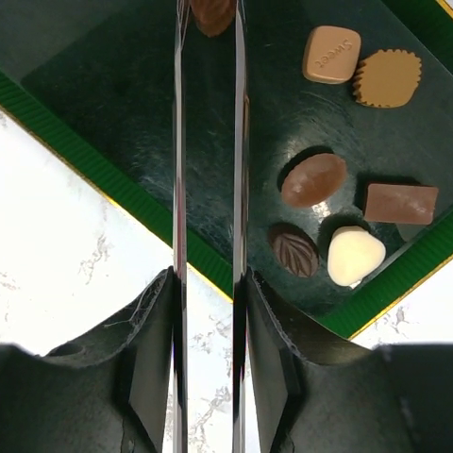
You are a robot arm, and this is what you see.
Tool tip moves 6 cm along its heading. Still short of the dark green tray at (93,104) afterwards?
yes
